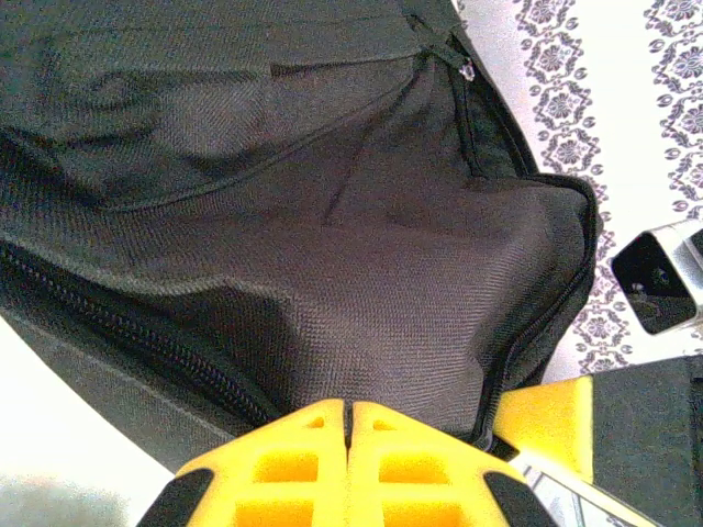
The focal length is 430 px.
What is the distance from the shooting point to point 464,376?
0.517 feet

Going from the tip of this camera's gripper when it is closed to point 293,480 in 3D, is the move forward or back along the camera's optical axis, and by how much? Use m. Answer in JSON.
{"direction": "back", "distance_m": 0.021}

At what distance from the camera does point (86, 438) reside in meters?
0.228

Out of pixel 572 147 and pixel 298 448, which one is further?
pixel 572 147

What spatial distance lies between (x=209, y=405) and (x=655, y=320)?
0.644ft

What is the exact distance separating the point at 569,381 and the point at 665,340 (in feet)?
1.631

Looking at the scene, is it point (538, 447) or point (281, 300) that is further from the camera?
point (538, 447)

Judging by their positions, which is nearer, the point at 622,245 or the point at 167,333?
the point at 167,333

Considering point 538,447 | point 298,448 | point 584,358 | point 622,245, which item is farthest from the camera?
point 584,358

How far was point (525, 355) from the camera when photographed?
7.18 inches

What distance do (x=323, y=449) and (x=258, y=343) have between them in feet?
0.197

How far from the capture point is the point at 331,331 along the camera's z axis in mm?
124

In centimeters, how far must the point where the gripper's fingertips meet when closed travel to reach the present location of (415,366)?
5.2

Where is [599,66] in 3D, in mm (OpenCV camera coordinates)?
(303, -238, 507)

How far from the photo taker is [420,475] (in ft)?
0.239

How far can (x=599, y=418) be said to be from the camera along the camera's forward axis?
146mm

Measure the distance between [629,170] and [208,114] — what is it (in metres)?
0.520

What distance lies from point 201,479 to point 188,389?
0.214 feet

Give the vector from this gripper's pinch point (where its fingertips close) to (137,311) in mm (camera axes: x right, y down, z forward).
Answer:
(-60, -22, 30)

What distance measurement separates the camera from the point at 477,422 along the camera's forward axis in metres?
0.164

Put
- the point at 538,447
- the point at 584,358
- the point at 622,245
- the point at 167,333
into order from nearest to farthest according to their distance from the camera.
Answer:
the point at 167,333 → the point at 538,447 → the point at 622,245 → the point at 584,358

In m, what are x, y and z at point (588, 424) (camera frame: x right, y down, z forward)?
(0.083, 0.053, 0.145)

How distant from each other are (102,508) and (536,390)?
230 mm

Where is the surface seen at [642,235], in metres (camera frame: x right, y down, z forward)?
(0.134, -0.014, 0.192)

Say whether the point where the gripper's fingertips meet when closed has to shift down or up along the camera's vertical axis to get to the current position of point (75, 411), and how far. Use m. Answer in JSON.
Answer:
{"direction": "down", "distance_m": 0.042}

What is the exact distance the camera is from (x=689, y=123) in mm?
464

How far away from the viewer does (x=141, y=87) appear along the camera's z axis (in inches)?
6.39
